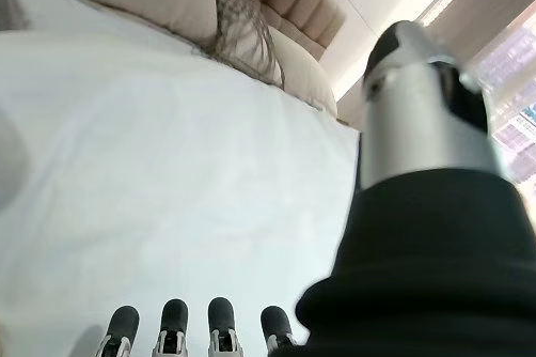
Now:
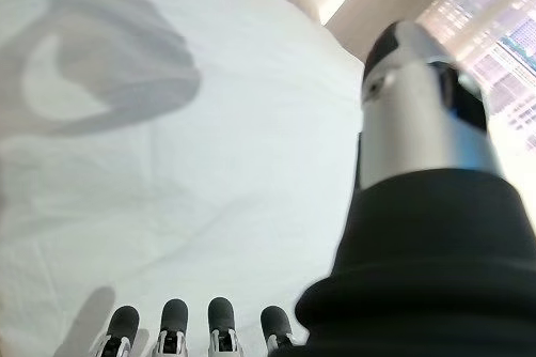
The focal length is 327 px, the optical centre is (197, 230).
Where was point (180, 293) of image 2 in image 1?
out of view
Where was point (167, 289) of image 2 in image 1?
out of view
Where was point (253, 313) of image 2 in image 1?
out of view
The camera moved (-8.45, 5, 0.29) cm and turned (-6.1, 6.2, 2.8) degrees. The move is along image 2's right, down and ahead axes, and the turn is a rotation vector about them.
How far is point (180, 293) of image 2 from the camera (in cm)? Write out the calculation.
In image 1: out of view, so can't triangulate
Estimated depth ≈ 28.7 cm
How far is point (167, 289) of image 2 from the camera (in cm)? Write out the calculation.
In image 1: out of view, so can't triangulate
Estimated depth ≈ 28.6 cm
